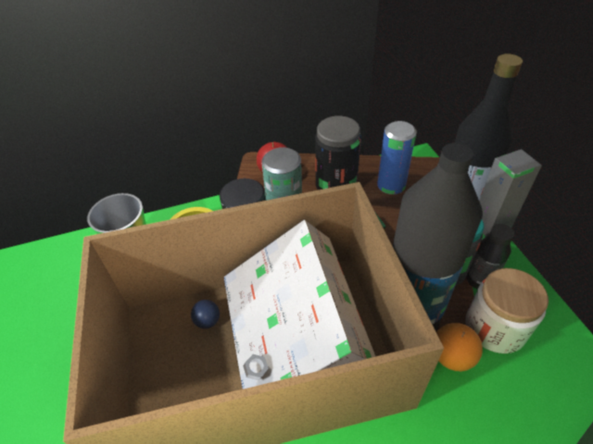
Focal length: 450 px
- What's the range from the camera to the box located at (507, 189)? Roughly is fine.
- approx. 62 cm
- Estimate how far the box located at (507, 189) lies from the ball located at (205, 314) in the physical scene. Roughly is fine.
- approx. 45 cm
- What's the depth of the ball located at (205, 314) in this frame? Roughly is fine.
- approx. 65 cm
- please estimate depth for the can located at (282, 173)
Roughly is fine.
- approx. 73 cm
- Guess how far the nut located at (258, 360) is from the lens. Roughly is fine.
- approx. 55 cm
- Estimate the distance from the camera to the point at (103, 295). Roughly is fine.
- approx. 59 cm
